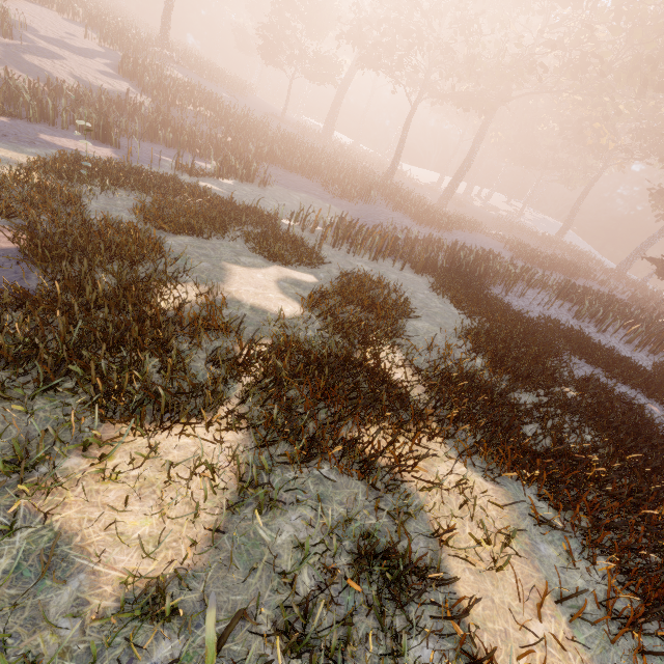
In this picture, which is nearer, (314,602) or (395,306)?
(314,602)

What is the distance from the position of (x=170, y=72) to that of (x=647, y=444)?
124 feet

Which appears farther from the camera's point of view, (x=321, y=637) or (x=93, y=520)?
(x=93, y=520)

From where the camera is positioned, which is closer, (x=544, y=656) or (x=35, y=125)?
(x=544, y=656)

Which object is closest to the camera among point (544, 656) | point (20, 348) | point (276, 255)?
point (544, 656)

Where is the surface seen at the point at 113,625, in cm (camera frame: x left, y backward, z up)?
(159, -242, -213)

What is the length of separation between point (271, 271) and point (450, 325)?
17.9 feet

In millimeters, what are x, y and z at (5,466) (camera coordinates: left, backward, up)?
(2897, -2947, -1193)

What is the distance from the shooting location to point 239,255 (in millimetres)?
9078

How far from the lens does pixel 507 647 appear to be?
10.3ft

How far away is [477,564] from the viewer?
375 centimetres

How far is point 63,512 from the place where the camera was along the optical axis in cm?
290

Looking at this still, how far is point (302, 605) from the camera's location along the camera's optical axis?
2896 mm

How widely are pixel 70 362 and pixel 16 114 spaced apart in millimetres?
16368

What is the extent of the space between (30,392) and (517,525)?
618cm

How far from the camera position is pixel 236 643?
2.55m

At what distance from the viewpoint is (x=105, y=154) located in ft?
44.2

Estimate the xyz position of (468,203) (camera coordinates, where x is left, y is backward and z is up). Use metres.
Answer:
(-22.90, -55.72, 21.50)

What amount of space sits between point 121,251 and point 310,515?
20.9ft

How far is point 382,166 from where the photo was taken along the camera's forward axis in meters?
48.8

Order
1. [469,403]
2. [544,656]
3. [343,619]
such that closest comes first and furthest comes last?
1. [343,619]
2. [544,656]
3. [469,403]

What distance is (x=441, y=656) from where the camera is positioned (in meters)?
2.91

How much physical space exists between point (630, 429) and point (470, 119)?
61884mm
